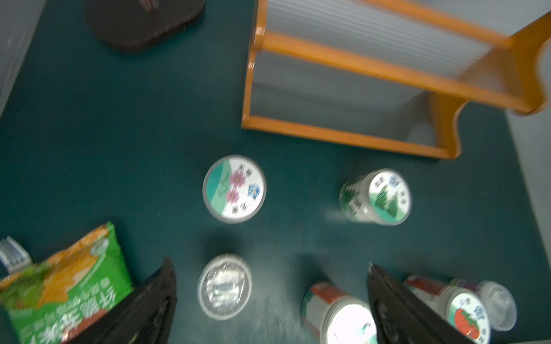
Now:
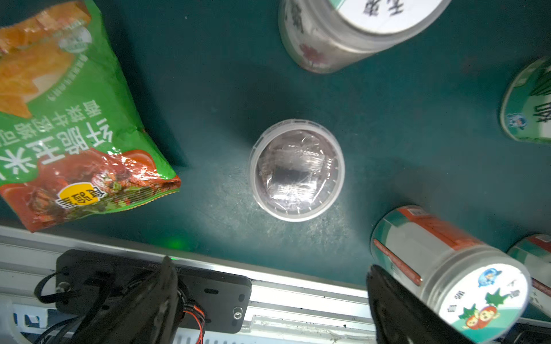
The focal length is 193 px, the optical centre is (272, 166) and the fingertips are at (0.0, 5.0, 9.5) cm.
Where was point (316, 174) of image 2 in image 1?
[237, 283]
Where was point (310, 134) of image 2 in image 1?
[227, 263]
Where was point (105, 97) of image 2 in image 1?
[112, 273]
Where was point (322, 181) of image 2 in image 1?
[241, 286]
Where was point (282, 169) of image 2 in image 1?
[217, 286]
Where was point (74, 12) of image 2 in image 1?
[100, 231]
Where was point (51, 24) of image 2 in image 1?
[86, 242]
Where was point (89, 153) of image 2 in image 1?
[98, 314]
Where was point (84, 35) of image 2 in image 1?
[105, 242]
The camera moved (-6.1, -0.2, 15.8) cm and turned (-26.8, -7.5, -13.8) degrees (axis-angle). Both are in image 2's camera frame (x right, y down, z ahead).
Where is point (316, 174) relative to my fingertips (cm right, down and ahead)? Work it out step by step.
Same point in image 1: (237, 283)
Lens distortion: small
Corrected for the turn = (237, 283) rotated by (26.8, 7.5, 13.8) degrees = (253, 174)
Parallax in x = 253 − 316 = -63 px
Pixels from centre = 253 − 272 = -19 px
Depth = (focal length × move right − pixels from centre × move ahead) ÷ parallax = (193 × (-6.1) − (-19) × 15.8) ÷ (-63) = (-1177.3 − (-300.2)) ÷ (-63) = -877.1 ÷ (-63) = 13.9 cm
Right of the camera = (x − centre x) × depth ÷ focal length = (316 − 272) × 13.9 ÷ 193 = 3.2 cm
Down from the camera = (y − centre y) × depth ÷ focal length = (174 − 166) × 13.9 ÷ 193 = 0.6 cm
Offset = (right, down, depth) − fingertips = (3.2, 0.6, 13.9) − (0.0, 5.0, 9.5) = (3.2, -4.4, 4.4) cm
Would the fingertips close on that exact spot? no
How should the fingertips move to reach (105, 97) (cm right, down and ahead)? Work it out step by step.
Same point in image 1: (112, 273)
Lens distortion: small
Corrected for the turn = (112, 273) rotated by (26.8, 7.5, 13.8) degrees = (154, 139)
Parallax in x = 154 − 105 = 49 px
Pixels from centre = 154 − 272 = -118 px
Depth = (focal length × move right − pixels from centre × move ahead) ÷ parallax = (193 × (-6.1) − (-118) × 15.8) ÷ 49 = (-1177.3 − (-1864.4)) ÷ 49 = 687.1 ÷ 49 = 14.0 cm
Right of the camera ≈ -12.1 cm
Down from the camera ≈ -4.7 cm
Offset = (right, down, depth) − fingertips = (-12.1, -4.7, 14.0) − (0.0, 5.0, 9.5) = (-12.1, -9.7, 4.5) cm
Would the fingertips close on that exact spot? no
